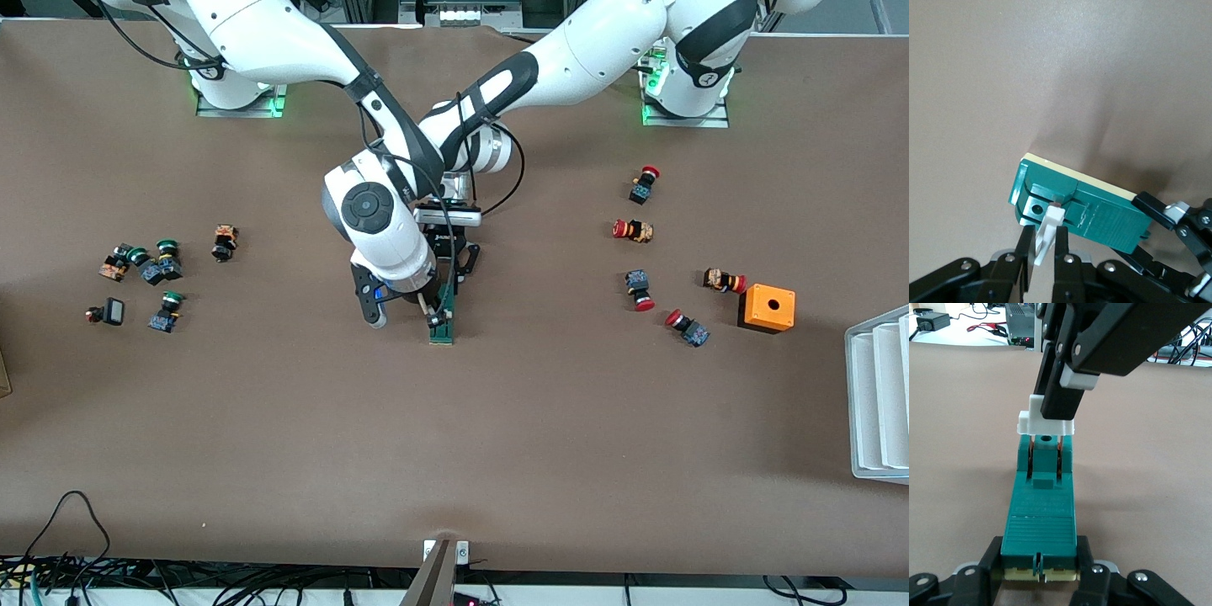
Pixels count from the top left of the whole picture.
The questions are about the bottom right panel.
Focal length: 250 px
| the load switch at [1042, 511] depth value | 15.3 cm. |
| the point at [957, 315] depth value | 82.7 cm. |
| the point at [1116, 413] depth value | 33.8 cm. |
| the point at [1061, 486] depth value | 17.2 cm. |
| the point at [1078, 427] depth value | 30.0 cm. |
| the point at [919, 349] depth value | 49.4 cm. |
